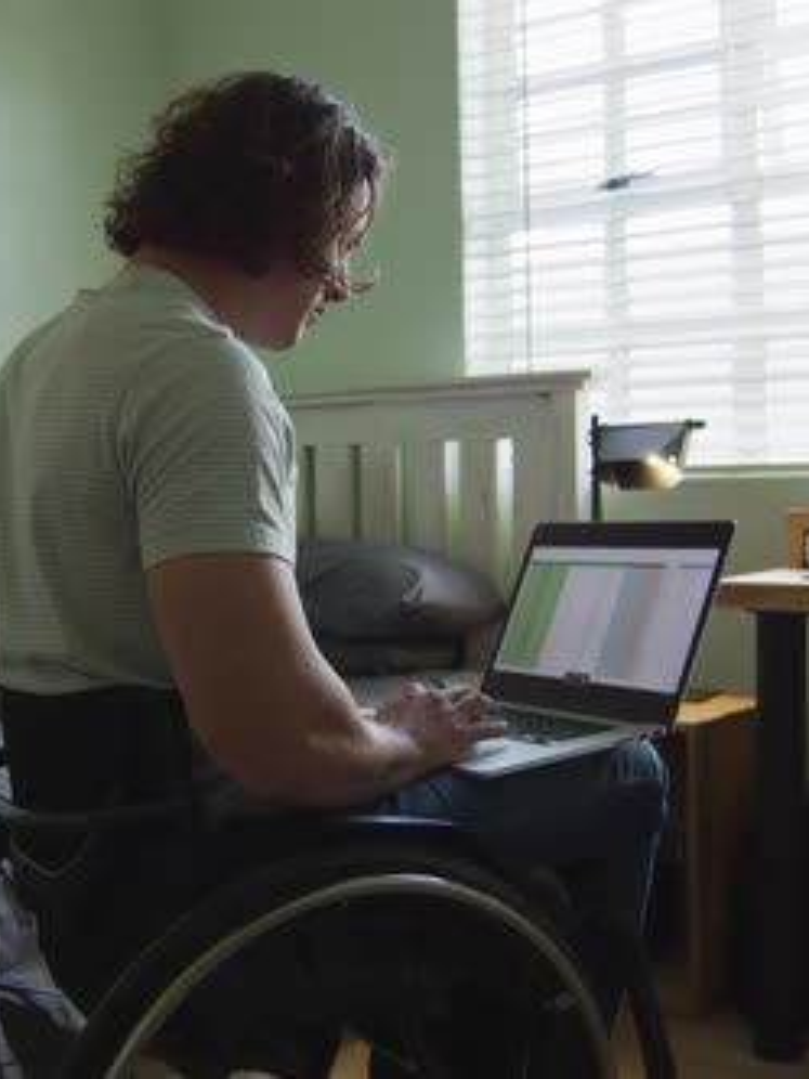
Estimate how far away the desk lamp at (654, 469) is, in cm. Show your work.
Endpoints: (590, 427), (704, 427)
Physical size ≈ 20.6 cm
Size in the image = 704 − 590 = 114 px
Focal length ≈ 1350 px
Distance from the camera = focal length × physical size / size in the image = 1350 × 20.6 / 114 = 243.9 cm
